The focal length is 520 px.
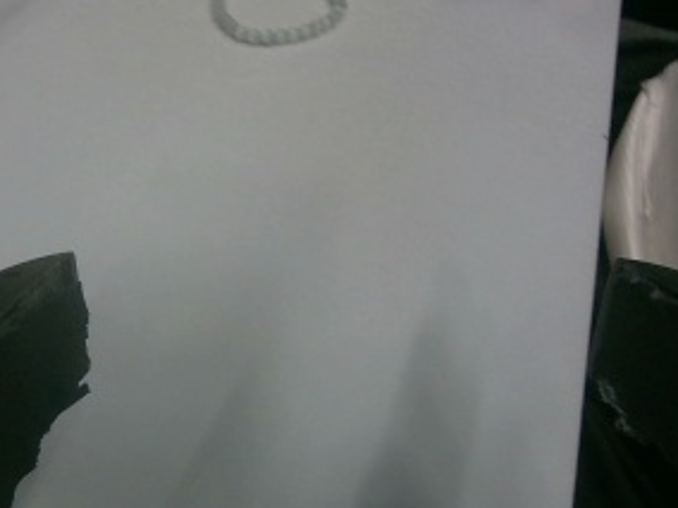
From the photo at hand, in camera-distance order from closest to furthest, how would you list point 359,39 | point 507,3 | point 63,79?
point 63,79
point 359,39
point 507,3

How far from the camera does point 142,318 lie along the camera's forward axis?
138 millimetres

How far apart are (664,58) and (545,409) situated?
0.29 meters

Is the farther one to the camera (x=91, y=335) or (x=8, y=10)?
(x=8, y=10)

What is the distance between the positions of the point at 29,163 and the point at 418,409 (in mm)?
145

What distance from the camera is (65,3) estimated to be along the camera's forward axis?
0.21 m

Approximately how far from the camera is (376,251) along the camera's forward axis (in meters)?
0.17

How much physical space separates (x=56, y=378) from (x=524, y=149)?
0.601ft

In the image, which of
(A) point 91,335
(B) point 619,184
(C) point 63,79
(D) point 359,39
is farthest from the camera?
(D) point 359,39

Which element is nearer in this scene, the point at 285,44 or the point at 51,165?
the point at 51,165

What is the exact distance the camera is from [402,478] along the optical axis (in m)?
0.13

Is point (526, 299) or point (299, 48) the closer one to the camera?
point (526, 299)

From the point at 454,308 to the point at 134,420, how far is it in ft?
0.31

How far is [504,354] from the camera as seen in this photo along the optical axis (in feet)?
0.50

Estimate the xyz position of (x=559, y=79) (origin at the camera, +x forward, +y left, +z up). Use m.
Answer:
(0.236, -0.096, 0.076)

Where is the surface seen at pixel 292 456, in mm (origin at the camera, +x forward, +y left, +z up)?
(125, 12, -50)

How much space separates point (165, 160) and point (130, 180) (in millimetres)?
14

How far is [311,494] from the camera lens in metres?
0.12

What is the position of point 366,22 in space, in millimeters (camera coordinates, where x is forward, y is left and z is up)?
(240, -12, 107)

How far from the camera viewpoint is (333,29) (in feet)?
0.76

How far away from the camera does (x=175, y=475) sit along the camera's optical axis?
11.8 centimetres

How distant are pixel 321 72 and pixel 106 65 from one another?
86 mm

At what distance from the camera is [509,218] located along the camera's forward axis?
183mm
